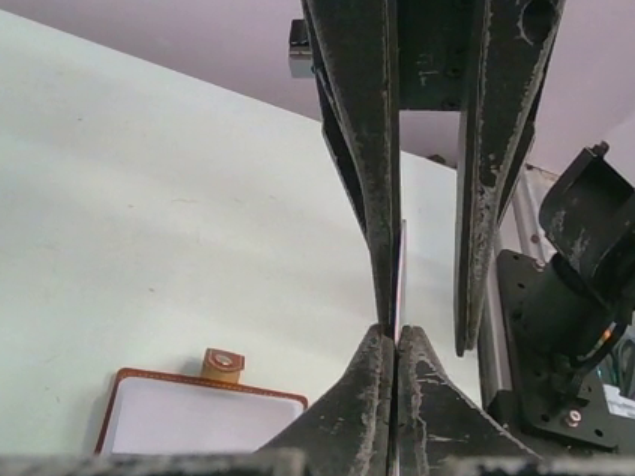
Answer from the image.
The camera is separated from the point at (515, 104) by 14 cm.
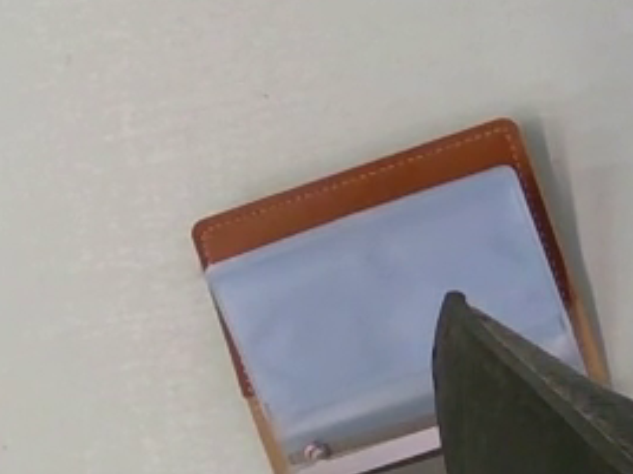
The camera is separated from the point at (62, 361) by 34 cm.
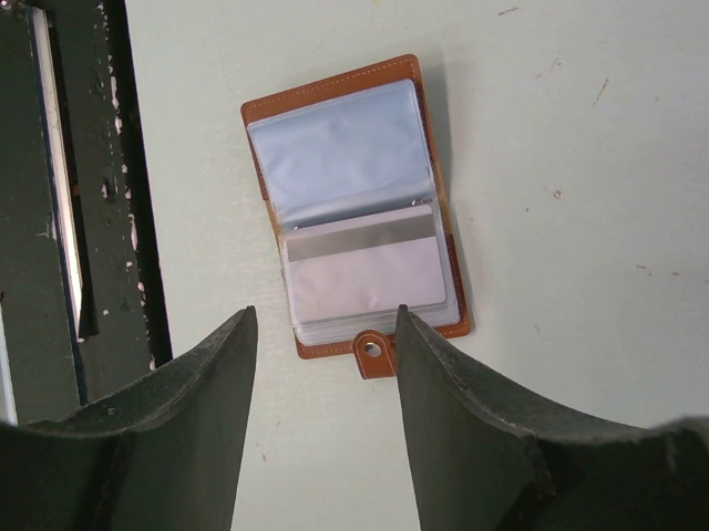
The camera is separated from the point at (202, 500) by 8 cm.
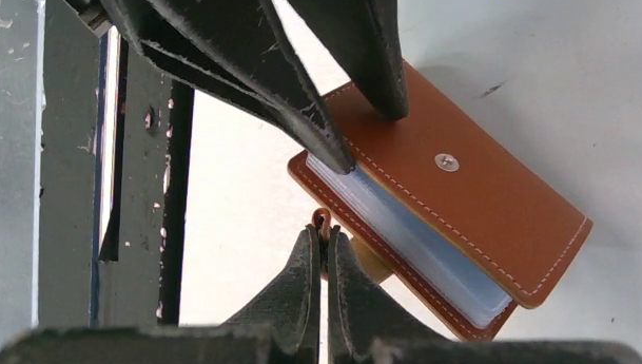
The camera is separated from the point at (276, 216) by 25 cm.
